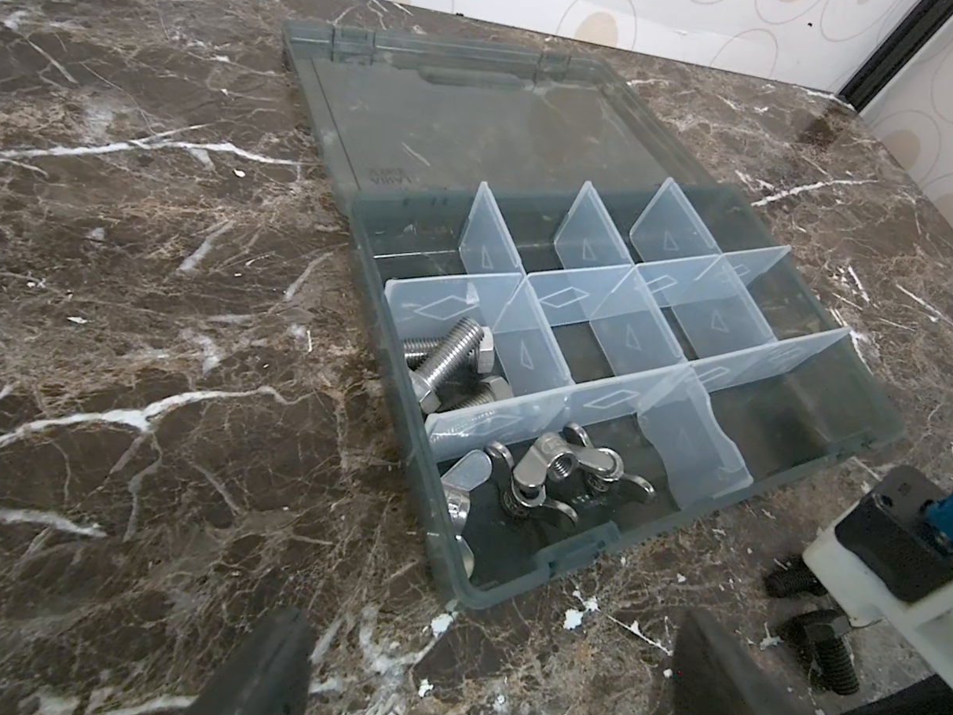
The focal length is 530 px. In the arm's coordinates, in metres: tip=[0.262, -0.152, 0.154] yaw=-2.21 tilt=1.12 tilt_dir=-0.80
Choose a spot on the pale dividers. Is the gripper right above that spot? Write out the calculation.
Pale dividers: pixel (566, 299)
Going straight down, the gripper lands at: (370, 698)
Gap right in the image ≈ 0.085 m
Gap up in the image ≈ 0.184 m
Image right, in the arm's axes = (cos(yaw), sin(yaw)) = (cos(-2.21), sin(-2.21)) = (-0.597, -0.803)
Image up, in the arm's axes = (-sin(yaw), cos(yaw)) = (0.803, -0.597)
Move = gap right × image right + gap up × image up = 0.085 × (-0.597, -0.803) + 0.184 × (0.803, -0.597) = (0.097, -0.178) m
Goal = tip + move = (0.262, -0.152) + (0.097, -0.178) = (0.359, -0.330) m
Distance to move = √(0.097² + (-0.178)²) = 0.203 m
Lined up (within 0.02 m)? 0.203 ≥ 0.02, so no
